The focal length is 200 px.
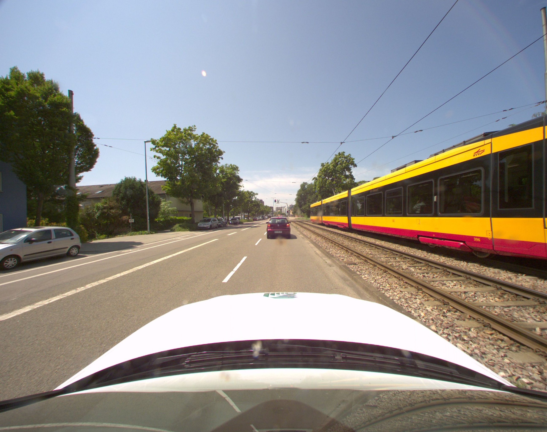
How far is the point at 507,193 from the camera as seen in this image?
4638 millimetres

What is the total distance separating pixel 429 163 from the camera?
7.26 m

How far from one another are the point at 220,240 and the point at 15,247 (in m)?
8.20

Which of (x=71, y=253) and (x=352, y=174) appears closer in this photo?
(x=71, y=253)

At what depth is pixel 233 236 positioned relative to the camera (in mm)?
15720

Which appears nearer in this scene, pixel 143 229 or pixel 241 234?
pixel 241 234

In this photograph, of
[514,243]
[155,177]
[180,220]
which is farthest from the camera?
[180,220]

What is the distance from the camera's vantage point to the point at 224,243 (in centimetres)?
1157

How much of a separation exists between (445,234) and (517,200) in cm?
227

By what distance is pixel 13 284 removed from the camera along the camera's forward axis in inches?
215

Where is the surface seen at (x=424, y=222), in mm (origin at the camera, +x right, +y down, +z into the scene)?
(5440, 289, 7575)

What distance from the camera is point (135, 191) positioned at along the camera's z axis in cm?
2381

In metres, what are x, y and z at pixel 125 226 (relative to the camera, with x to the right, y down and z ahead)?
(-17.19, 1.33, 23.20)

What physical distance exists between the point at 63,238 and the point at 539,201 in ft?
54.6

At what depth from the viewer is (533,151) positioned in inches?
192

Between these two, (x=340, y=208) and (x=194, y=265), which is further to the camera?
(x=340, y=208)

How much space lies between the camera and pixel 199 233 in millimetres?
22037

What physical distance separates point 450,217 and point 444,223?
277 mm

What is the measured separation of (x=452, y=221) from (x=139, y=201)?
28922mm

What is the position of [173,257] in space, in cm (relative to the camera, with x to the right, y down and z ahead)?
(-397, 162, 785)

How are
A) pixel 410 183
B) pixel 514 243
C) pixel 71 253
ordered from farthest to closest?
pixel 71 253 → pixel 410 183 → pixel 514 243

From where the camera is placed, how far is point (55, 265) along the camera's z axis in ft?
27.5

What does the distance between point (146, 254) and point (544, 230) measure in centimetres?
1226
